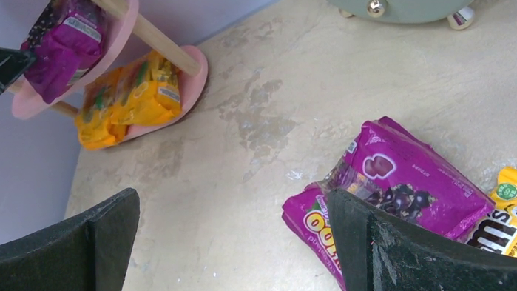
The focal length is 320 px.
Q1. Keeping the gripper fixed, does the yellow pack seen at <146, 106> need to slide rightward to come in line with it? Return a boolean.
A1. true

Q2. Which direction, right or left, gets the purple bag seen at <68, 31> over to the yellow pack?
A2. right

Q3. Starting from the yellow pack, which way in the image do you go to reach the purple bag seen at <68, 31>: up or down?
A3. up

